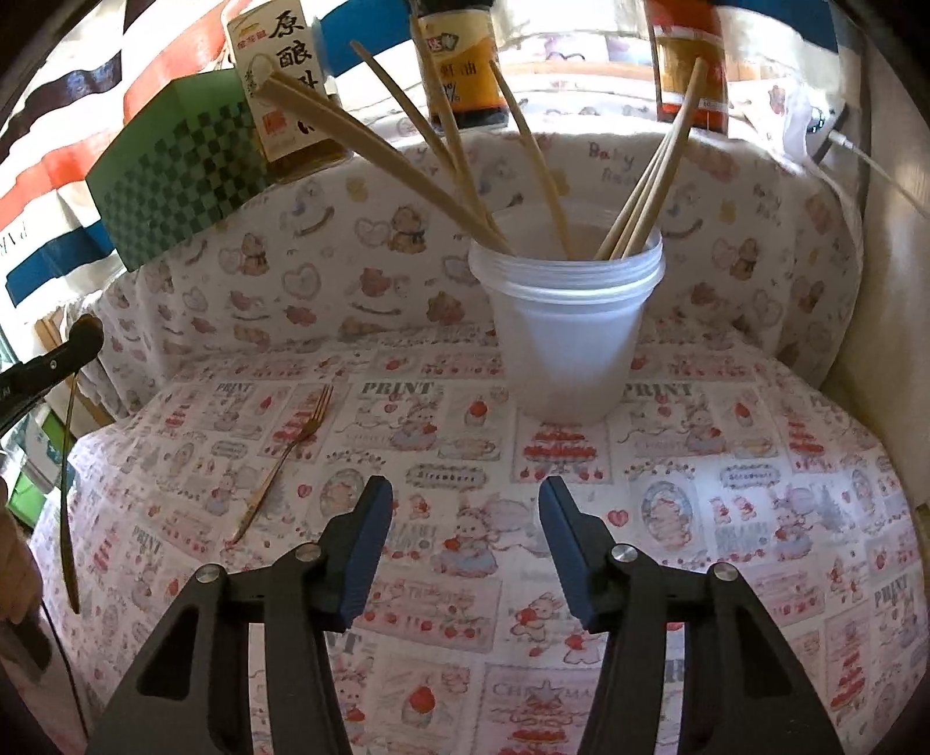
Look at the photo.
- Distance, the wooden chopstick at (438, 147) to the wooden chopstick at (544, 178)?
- about 6.8 cm
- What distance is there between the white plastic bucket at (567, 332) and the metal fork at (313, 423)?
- about 18.0 cm
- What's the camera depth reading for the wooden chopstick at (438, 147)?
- about 14.6 cm
